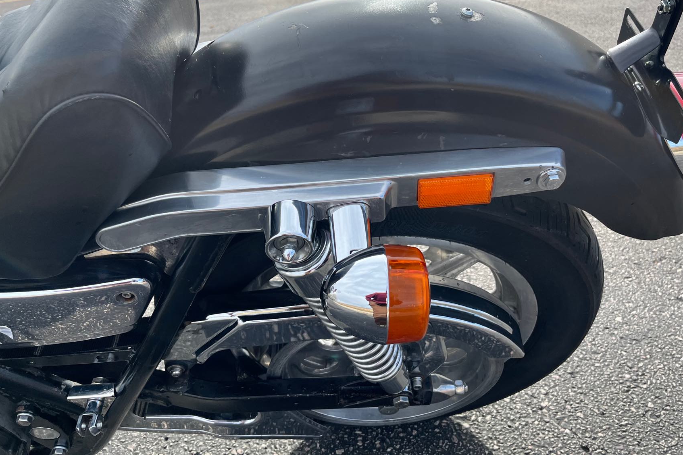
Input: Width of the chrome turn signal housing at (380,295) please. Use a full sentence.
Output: The chrome turn signal housing at (380,295) is roughly 0.095 m across.
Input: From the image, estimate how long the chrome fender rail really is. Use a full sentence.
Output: Measured along its longest side, the chrome fender rail is about 0.512 m.
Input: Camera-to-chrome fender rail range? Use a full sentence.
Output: Measured from the camera, the chrome fender rail is 0.831 m away.
